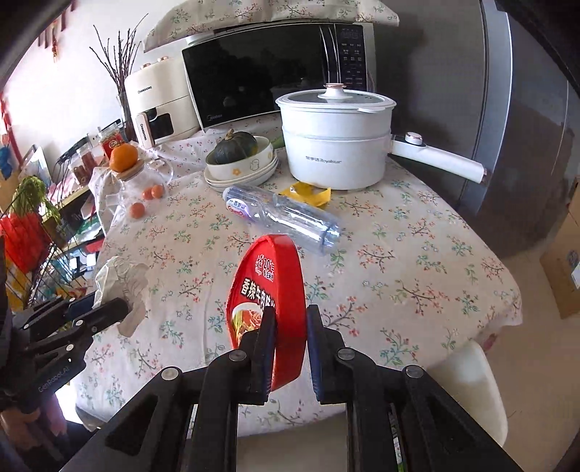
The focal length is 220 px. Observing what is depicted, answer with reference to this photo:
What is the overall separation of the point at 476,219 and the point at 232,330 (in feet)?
1.84

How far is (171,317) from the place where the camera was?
0.920 ft

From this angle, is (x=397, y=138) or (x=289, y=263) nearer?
(x=289, y=263)

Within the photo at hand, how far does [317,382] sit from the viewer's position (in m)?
0.07

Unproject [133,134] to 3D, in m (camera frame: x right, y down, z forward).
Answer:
(-0.595, -0.455, 0.591)

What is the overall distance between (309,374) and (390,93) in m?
0.87

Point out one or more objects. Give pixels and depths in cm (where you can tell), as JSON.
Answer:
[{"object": "tissue", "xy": [121, 276], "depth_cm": 14.9}, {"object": "red noodle-cup lid", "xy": [270, 291]}, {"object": "wire rack", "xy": [33, 254]}]

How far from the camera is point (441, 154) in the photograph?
319mm

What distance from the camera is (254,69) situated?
0.39 m

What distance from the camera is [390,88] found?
1.876 ft

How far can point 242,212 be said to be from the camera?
1.176 ft

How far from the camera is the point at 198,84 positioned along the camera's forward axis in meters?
0.39

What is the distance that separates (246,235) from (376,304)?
0.769 feet

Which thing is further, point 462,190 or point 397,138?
point 462,190

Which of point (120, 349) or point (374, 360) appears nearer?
point (374, 360)

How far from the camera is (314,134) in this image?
33.6 cm

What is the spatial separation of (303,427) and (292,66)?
0.68m

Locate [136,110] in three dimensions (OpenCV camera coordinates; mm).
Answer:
(-480, -448, 454)
